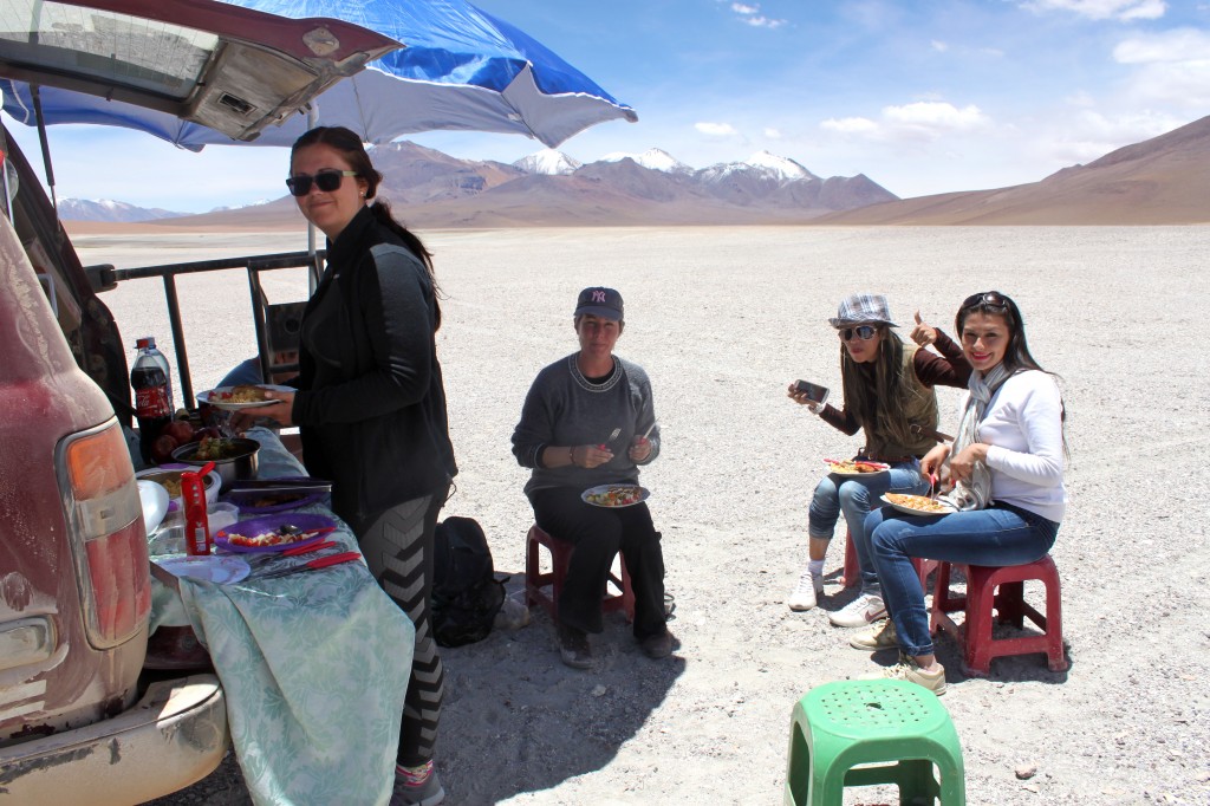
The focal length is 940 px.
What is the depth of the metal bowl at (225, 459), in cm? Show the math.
Endpoints: (172, 459), (258, 459)
Real span ≈ 26.8 cm
Span in the image = 258 - 172 = 86 px
Distance = focal length * real span / span in the image = 940 * 26.8 / 86 = 292.9 cm
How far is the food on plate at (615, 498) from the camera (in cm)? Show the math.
Endpoints: (581, 496), (648, 495)
Real span ≈ 26.0 cm
Span in the image = sqrt((648 - 581)^2 + (496 - 495)^2) = 67 px
Distance = focal length * real span / span in the image = 940 * 26.0 / 67 = 364.8 cm
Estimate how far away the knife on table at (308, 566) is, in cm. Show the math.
Endpoints: (253, 573), (358, 552)
Real span ≈ 25.5 cm
Span in the image = sqrt((358 - 253)^2 + (573 - 552)^2) = 107 px
Distance = focal length * real span / span in the image = 940 * 25.5 / 107 = 224.0 cm
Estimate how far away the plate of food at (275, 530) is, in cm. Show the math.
Endpoints: (214, 539), (337, 527)
Real span ≈ 31.9 cm
Span in the image = sqrt((337 - 214)^2 + (539 - 527)^2) = 124 px
Distance = focal length * real span / span in the image = 940 * 31.9 / 124 = 241.8 cm
